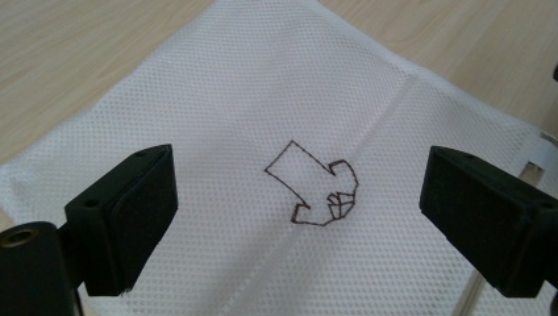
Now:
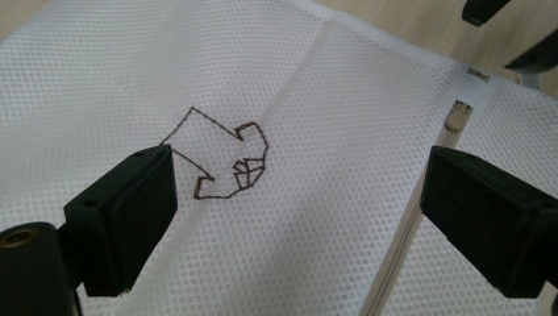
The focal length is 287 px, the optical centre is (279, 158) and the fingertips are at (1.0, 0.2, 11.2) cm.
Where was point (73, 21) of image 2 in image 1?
[192, 53]
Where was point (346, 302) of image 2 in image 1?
out of view
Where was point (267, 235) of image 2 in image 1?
[355, 262]
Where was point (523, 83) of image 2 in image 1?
out of view
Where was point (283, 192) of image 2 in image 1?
[370, 227]
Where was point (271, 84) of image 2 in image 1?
[360, 128]
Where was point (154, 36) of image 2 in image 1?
[259, 72]
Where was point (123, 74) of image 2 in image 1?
[231, 103]
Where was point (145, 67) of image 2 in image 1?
[251, 100]
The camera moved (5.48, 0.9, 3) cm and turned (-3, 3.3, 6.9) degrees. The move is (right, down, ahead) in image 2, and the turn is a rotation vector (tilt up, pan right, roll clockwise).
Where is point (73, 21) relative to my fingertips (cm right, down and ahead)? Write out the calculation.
In image 1: (192, 53)
Lens distortion: small
Without the rotation = (192, 53) rotated by (3, -3.3, -6.9) degrees = (158, 46)
Disparity in x = 158 − 73 = 85 px
Pixels from centre = 158 − 279 = -121 px
Depth = (focal length × move right − pixels from centre × move ahead) ÷ disparity = (287 × 5.48 − (-121) × 3) ÷ 85 = (1572.76 − (-363)) ÷ 85 = 1935.76 ÷ 85 = 22.8 cm
Right of the camera ≈ -16.6 cm
Down from the camera ≈ -10.9 cm
Offset = (right, down, depth) − fingertips = (-16.6, -10.9, 22.8) − (1.0, 0.2, 11.2) = (-17.6, -11.1, 11.6) cm
Between the fingers? no
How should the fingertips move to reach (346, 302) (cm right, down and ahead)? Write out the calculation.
In image 1: out of view, so can't triangulate
Estimated depth ≈ 15.4 cm
Right of the camera = (x − centre x) × depth ÷ focal length = (346 − 279) × 15.4 ÷ 287 = 3.6 cm
Down from the camera = (y − centre y) × depth ÷ focal length = (302 − 158) × 15.4 ÷ 287 = 7.7 cm
Offset = (right, down, depth) − fingertips = (3.6, 7.7, 15.4) − (1.0, 0.2, 11.2) = (2.6, 7.5, 4.2) cm
Between the fingers? no
